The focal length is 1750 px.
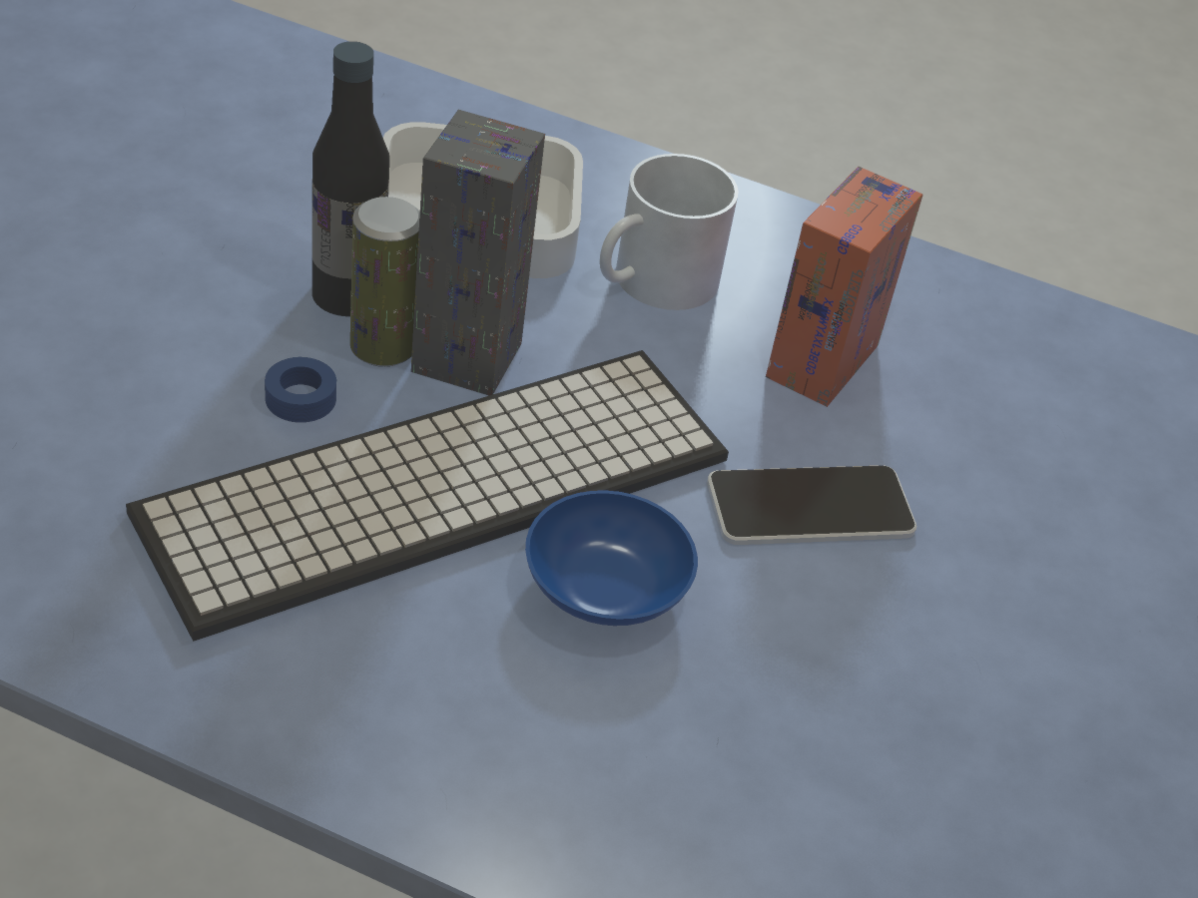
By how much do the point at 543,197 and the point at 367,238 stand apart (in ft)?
1.013

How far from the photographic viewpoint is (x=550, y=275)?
1.506 metres

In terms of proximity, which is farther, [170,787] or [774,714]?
[170,787]

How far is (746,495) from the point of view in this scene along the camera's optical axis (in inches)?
52.39

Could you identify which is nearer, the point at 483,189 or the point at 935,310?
the point at 483,189

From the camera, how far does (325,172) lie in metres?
1.346

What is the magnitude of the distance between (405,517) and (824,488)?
32.4 cm

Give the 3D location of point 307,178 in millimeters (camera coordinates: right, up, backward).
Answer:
(-261, 243, -1569)

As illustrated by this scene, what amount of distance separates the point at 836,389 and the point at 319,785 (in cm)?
55.3

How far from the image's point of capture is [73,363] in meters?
1.361

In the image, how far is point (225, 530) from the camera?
4.041 ft

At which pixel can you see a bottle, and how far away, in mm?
(344, 175), 1342 mm

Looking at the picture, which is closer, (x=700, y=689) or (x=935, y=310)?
(x=700, y=689)

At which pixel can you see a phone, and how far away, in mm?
(810,505), 1331 mm

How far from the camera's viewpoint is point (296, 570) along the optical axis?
1.213m

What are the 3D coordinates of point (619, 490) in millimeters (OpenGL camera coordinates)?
(15, -31, -1316)

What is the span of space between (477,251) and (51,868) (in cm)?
101.5

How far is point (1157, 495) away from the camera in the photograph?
1397 mm

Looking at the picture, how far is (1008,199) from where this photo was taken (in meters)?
3.092
